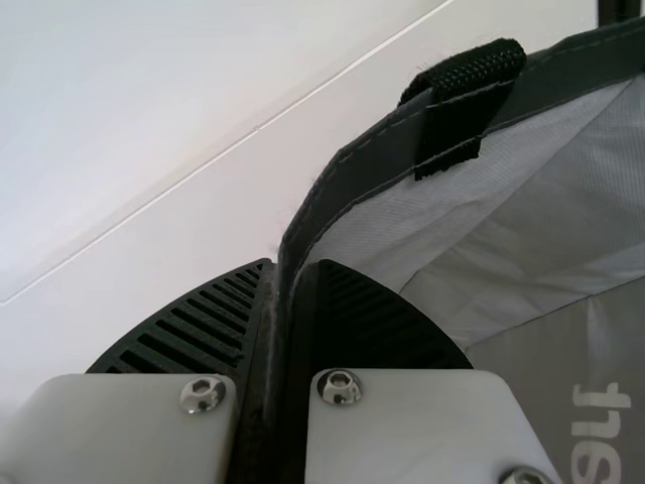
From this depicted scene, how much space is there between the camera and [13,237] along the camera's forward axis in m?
0.405

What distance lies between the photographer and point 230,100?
354mm

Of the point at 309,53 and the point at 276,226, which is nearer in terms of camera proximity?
the point at 309,53

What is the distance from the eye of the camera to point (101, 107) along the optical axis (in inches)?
13.46

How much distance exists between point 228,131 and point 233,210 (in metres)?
0.086

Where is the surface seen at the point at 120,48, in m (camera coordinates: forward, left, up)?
(0.320, 0.166, 0.153)

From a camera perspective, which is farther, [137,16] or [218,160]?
[218,160]

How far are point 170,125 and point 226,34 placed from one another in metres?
0.094

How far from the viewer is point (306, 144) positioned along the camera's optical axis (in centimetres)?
38.8

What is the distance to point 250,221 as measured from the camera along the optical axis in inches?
17.01

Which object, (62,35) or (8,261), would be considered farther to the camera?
(8,261)

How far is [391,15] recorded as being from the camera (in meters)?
0.336

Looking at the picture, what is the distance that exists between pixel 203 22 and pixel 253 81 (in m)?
0.059

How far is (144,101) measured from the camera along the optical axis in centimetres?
34.4

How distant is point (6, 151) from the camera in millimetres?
354

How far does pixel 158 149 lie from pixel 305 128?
14.1 centimetres

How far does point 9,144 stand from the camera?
35.1cm

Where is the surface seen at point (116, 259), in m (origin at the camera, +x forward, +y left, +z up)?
(0.438, 0.231, -0.027)

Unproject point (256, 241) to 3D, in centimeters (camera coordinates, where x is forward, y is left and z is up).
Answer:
(45.1, 7.6, -0.7)

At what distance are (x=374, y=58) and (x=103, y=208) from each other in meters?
0.305

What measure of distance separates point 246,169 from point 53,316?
311 millimetres
